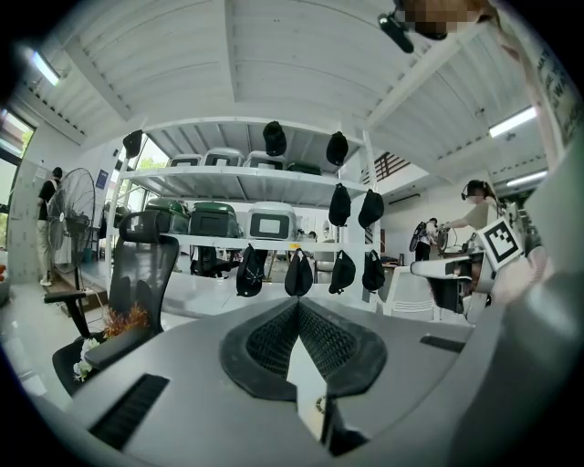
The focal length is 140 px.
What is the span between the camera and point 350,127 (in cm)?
150.1

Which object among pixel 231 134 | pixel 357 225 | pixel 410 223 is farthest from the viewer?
pixel 410 223

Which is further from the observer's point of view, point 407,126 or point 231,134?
point 407,126

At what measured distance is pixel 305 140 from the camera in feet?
3.302

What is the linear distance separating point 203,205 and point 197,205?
3.7 centimetres

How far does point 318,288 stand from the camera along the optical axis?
47.37 inches

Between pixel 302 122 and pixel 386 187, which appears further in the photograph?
pixel 386 187

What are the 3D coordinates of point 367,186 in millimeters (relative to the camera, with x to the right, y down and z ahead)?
(517, -333, 903)

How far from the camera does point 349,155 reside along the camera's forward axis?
1.142 m

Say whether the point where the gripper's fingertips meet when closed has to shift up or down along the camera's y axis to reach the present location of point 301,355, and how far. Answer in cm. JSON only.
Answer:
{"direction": "down", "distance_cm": 35.2}

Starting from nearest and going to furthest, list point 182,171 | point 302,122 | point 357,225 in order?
1. point 182,171
2. point 357,225
3. point 302,122

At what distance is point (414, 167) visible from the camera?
2651 mm

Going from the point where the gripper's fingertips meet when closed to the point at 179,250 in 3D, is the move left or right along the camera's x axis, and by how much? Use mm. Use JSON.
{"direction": "left", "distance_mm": 561}

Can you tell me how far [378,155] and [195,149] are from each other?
192.07 inches

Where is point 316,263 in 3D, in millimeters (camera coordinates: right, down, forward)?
(274, 409, 1794)

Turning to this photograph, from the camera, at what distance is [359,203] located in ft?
3.899

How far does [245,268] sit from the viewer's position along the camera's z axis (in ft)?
2.121

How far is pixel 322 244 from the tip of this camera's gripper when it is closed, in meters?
0.698

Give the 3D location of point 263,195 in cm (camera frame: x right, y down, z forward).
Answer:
(-28.9, -33.1, 119.3)

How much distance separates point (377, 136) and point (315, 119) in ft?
3.432

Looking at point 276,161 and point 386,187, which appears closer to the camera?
point 276,161

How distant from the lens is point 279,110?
1.409 m

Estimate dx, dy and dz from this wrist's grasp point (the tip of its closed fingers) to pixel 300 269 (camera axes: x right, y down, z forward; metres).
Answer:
(0.019, 0.139, 0.589)

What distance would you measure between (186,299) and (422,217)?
5.151m

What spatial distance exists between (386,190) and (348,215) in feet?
12.802

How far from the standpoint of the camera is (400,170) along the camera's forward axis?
309.2 cm

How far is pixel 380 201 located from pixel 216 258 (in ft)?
5.609
